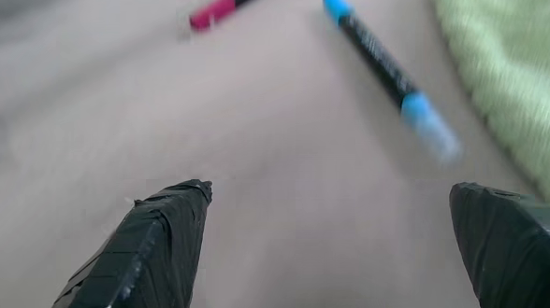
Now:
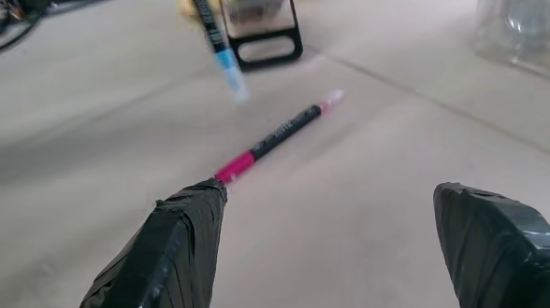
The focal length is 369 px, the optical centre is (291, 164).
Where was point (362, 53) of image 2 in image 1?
out of view
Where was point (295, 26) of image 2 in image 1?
out of view
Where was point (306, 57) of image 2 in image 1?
out of view
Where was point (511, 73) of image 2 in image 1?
out of view
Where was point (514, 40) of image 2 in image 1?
out of view
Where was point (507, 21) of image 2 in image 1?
out of view
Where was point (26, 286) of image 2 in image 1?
out of view
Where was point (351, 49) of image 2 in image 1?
out of view
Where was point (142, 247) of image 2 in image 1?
on the gripper
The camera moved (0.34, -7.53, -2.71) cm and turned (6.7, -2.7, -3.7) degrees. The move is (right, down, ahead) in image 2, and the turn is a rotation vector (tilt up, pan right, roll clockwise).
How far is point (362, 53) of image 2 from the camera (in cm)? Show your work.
In image 1: out of view, so can't triangulate
Depth ≈ 38.6 cm
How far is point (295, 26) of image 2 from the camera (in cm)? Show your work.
In image 1: out of view, so can't triangulate
Depth ≈ 38.0 cm
